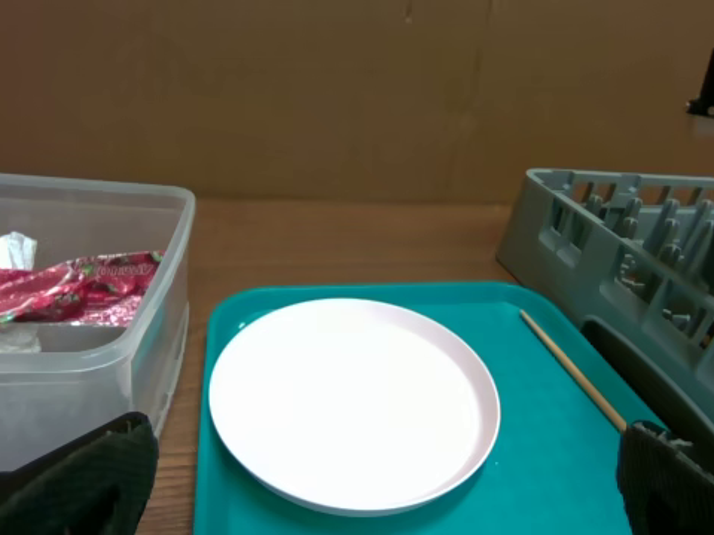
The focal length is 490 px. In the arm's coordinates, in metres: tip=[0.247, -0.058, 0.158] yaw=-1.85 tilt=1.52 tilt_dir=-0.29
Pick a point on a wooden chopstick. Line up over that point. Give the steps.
Wooden chopstick: at (561, 357)
Where the gripper would land: below the image
Offset right in the image ≈ 0.171 m
Offset up in the image ≈ 0.249 m
Image right, in the arm's axes = (cos(yaw), sin(yaw)) = (cos(-1.85), sin(-1.85)) = (-0.276, -0.961)
Image up, in the arm's axes = (-sin(yaw), cos(yaw)) = (0.961, -0.276)
Move = offset right × image right + offset up × image up = 0.171 × (-0.276, -0.961) + 0.249 × (0.961, -0.276) = (0.192, -0.233) m
New position = tip + move = (0.247, -0.058) + (0.192, -0.233) = (0.439, -0.291) m
Distance to move = √(0.192² + (-0.233)²) = 0.302 m
Lined up already (within 0.02 m)? 0.302 ≥ 0.02, so no
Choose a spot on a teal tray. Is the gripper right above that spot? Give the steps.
Teal tray: at (542, 488)
Where the gripper would land: below the image
Offset right in the image ≈ 0.121 m
Offset up in the image ≈ 0.123 m
Image right, in the arm's axes = (cos(yaw), sin(yaw)) = (cos(-1.85), sin(-1.85)) = (-0.276, -0.961)
Image up, in the arm's axes = (-sin(yaw), cos(yaw)) = (0.961, -0.276)
Move = offset right × image right + offset up × image up = 0.121 × (-0.276, -0.961) + 0.123 × (0.961, -0.276) = (0.085, -0.150) m
New position = tip + move = (0.247, -0.058) + (0.085, -0.150) = (0.332, -0.208) m
Distance to move = √(0.085² + (-0.150)²) = 0.172 m
Lined up (within 0.02 m)? 0.172 ≥ 0.02, so no
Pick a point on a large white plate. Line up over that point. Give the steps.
Large white plate: at (356, 406)
Where the gripper would land: below the image
Offset right in the image ≈ 0.005 m
Offset up in the image ≈ 0.169 m
Image right, in the arm's axes = (cos(yaw), sin(yaw)) = (cos(-1.85), sin(-1.85)) = (-0.276, -0.961)
Image up, in the arm's axes = (-sin(yaw), cos(yaw)) = (0.961, -0.276)
Move = offset right × image right + offset up × image up = 0.005 × (-0.276, -0.961) + 0.169 × (0.961, -0.276) = (0.161, -0.051) m
New position = tip + move = (0.247, -0.058) + (0.161, -0.051) = (0.408, -0.109) m
Distance to move = √(0.161² + (-0.051)²) = 0.169 m
Lined up already (within 0.02 m)? 0.169 ≥ 0.02, so no
